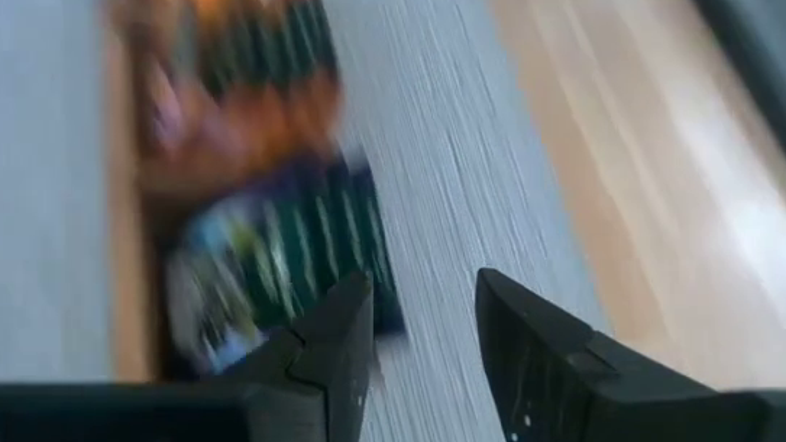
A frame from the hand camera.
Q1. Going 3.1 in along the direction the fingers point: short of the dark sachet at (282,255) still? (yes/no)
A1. No

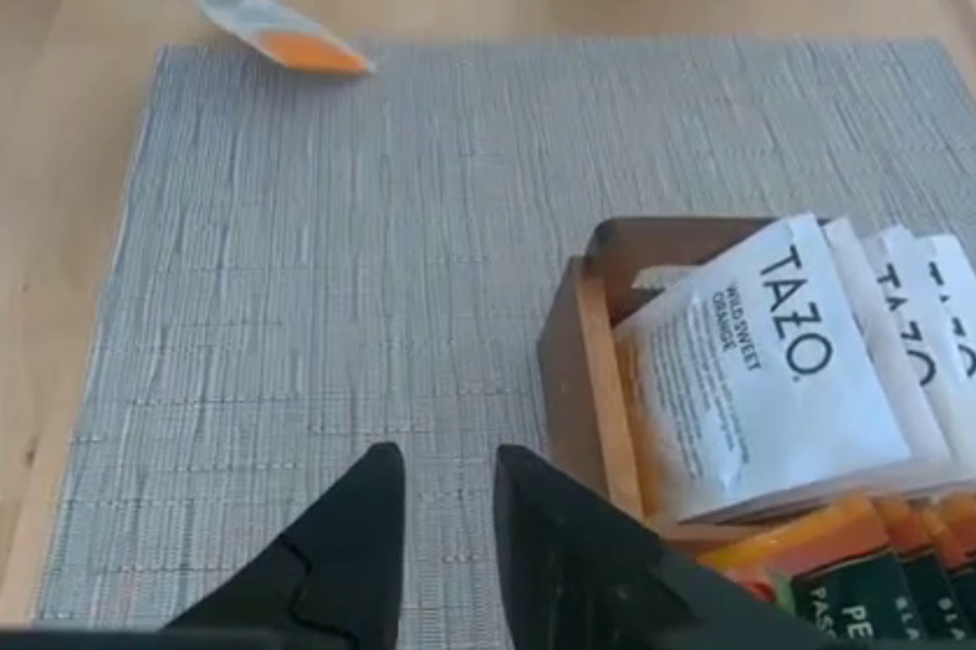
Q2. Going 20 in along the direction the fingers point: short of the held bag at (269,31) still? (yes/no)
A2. No

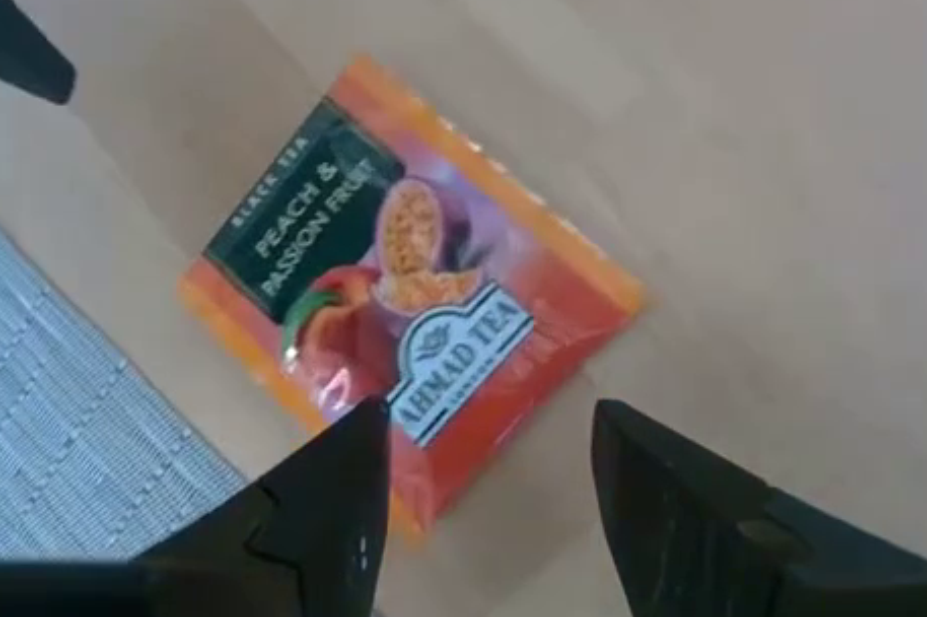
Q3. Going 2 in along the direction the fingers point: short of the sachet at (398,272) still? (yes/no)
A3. No

